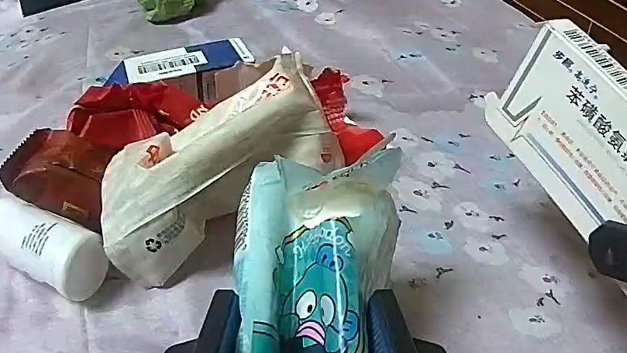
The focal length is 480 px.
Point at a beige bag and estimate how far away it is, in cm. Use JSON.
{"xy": [168, 184], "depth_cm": 17.3}
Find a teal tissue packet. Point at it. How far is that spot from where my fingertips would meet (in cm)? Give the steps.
Where the fingertips would meet: pixel (305, 305), depth ≈ 13.1 cm
Teal tissue packet: pixel (315, 240), depth ≈ 11.9 cm
Ahead = object depth - fingertip depth = 11.9 - 13.1 = -1.2 cm
Right of the fingertips ≈ 0.2 cm
Down from the fingertips ≈ -2.0 cm
Distance = √(ahead² + right² + down²) = √((-1.2)² + 0.2² + (-2.0)²) = 2.3 cm
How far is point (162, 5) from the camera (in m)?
0.38
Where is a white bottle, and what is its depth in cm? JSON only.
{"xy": [60, 254], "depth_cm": 16.7}
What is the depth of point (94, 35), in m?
0.38
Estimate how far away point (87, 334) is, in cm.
17.1
